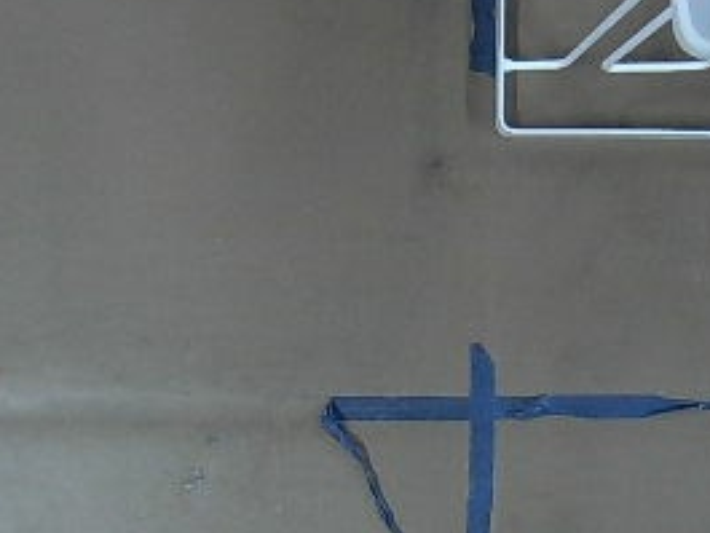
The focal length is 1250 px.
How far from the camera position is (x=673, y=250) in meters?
0.509

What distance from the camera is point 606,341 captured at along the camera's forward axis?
50.8 cm

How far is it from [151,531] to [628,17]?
28.4cm

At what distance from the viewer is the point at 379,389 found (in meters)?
0.508

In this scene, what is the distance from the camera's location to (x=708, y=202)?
50.9cm

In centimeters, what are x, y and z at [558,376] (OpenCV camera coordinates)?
(8.4, 4.5, 50.8)

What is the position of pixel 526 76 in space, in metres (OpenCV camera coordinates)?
(0.069, -0.076, 0.509)

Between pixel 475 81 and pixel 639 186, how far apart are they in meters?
0.079

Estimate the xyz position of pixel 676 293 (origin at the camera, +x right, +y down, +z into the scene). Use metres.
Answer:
(0.132, 0.011, 0.509)

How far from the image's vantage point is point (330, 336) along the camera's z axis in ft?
1.667

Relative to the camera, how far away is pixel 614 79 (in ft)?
1.671

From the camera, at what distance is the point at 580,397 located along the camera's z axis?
0.508 m

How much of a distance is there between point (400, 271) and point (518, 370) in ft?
0.207

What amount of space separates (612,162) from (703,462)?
0.129 m

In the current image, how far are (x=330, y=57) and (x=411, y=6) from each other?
0.124 ft

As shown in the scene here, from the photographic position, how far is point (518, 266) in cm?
50.9

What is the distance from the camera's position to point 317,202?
0.509 metres

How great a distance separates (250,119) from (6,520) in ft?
0.625
